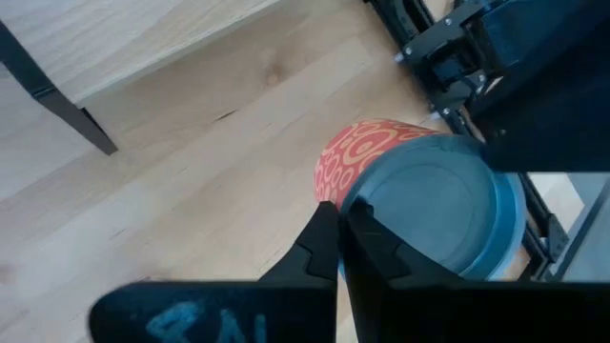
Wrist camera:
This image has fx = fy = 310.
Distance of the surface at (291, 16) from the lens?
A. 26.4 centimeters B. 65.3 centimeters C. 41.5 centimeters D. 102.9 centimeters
C.

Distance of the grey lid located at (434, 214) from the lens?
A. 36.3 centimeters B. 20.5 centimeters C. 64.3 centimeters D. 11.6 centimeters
D.

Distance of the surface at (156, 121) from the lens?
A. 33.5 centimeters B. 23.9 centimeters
A.

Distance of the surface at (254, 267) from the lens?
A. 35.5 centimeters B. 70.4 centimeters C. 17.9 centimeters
A.

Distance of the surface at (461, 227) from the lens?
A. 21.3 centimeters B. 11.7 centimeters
B.

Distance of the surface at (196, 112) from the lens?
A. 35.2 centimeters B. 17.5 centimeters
A.

